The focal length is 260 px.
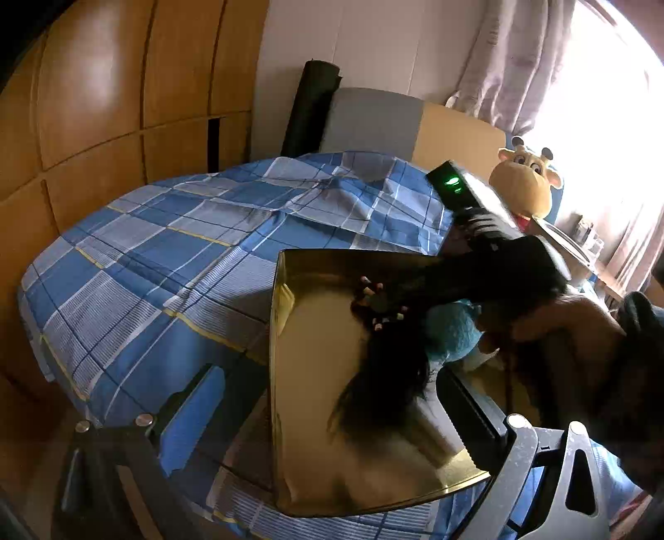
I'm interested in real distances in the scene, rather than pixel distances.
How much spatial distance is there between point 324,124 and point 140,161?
739mm

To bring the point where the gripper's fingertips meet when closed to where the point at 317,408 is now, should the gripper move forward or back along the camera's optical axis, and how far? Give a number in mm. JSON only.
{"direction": "forward", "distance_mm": 70}

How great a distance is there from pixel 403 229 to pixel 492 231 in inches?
14.68

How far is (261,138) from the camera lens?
47.44 inches

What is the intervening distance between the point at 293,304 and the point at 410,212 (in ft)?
1.40

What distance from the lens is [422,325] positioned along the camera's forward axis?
23.8 cm

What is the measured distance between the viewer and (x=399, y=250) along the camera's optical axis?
1.381 feet

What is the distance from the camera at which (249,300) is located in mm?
301

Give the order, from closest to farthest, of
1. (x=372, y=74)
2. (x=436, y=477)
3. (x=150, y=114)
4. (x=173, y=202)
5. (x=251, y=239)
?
(x=436, y=477) → (x=251, y=239) → (x=173, y=202) → (x=150, y=114) → (x=372, y=74)

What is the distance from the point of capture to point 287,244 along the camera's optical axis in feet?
1.31

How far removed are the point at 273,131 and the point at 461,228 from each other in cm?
135.9

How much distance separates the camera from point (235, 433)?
0.18 m

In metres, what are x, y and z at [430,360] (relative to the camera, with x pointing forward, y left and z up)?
(0.224, -0.097, -0.068)

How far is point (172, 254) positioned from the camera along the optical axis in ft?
1.14

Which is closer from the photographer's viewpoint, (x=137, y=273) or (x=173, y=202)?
(x=137, y=273)

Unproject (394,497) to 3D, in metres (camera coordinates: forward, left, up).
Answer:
(0.144, -0.051, -0.160)

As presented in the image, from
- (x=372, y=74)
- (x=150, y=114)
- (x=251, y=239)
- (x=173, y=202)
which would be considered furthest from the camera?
(x=372, y=74)

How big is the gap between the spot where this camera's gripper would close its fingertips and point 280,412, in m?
0.10

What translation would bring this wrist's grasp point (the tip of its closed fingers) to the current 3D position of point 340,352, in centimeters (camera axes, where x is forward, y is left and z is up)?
(11.5, -1.1, -2.7)

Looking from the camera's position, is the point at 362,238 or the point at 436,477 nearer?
the point at 436,477

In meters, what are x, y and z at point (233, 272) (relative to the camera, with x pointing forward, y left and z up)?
(0.334, 0.133, 0.024)

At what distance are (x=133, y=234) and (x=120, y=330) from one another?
252 millimetres

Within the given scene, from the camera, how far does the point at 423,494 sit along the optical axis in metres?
0.14

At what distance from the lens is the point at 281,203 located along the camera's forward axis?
1.692ft

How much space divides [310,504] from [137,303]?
0.30 metres

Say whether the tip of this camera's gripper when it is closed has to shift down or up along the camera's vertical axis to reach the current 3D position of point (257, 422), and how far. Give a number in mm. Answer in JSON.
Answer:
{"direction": "down", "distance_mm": 78}

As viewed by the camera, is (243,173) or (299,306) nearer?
(299,306)
